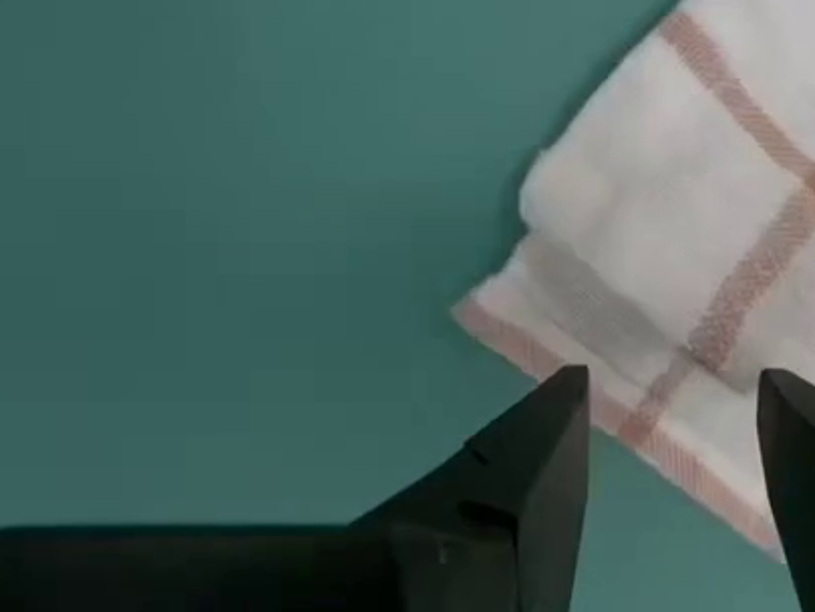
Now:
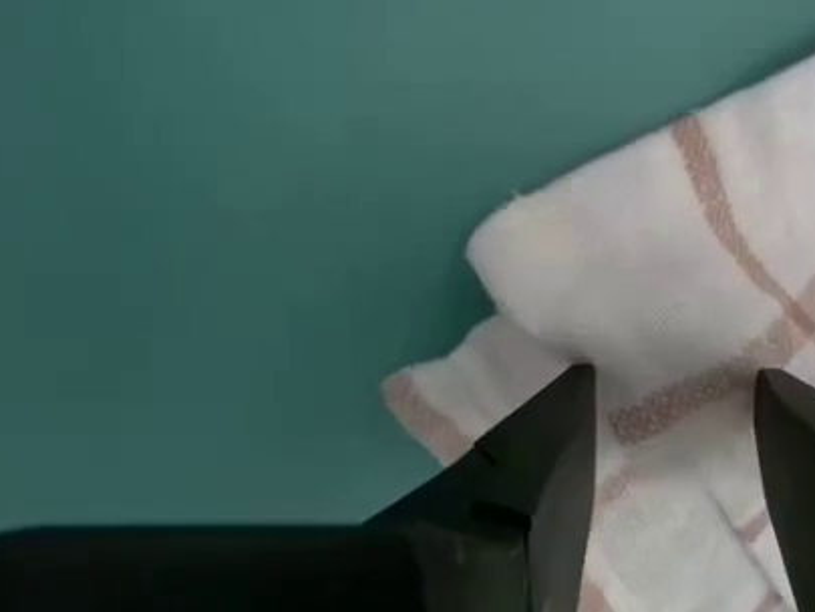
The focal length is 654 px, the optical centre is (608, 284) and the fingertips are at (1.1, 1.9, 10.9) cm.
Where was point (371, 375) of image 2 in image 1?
[440, 303]
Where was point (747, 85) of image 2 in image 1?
out of view
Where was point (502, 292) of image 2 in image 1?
[539, 222]
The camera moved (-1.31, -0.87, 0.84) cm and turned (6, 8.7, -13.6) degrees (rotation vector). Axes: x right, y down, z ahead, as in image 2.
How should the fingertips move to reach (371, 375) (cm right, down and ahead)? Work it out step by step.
Same point in image 1: (440, 303)
Lens distortion: small
Without the rotation = (440, 303) rotated by (-6, -8.7, 13.6) degrees = (320, 319)
Shift in y = 319 - 375 = -56 px
Pixels from centre = 319 - 284 = 35 px
Depth = (focal length * move down - pixels from centre * move ahead) / shift = (654 * (-0.87) - 35 * 0.84) / (-56) = (-568.98 - 29.4) / (-56) = -598.38 / (-56) = 10.7 cm
Right of the camera = (x - centre x) * depth / focal length = (371 - 608) * 10.7 / 654 = -3.9 cm
Down from the camera = (y - centre y) * depth / focal length = (375 - 284) * 10.7 / 654 = 1.5 cm
Offset = (right, down, depth) - fingertips = (-3.9, 1.5, 10.7) - (1.1, 1.9, 10.9) = (-5.0, -0.4, -0.2) cm
If I closed now, would that point be between the fingertips? maybe
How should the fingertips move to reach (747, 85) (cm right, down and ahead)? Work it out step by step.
Same point in image 1: out of view, so can't triangulate
Estimated depth ~ 11.8 cm
Right of the camera = (x - centre x) * depth / focal length = (747 - 608) * 11.8 / 654 = 2.5 cm
Down from the camera = (y - centre y) * depth / focal length = (85 - 284) * 11.8 / 654 = -3.6 cm
Offset = (right, down, depth) - fingertips = (2.5, -3.6, 11.8) - (1.1, 1.9, 10.9) = (1.4, -5.5, 0.9) cm
If I closed now, would that point be between the fingertips? no
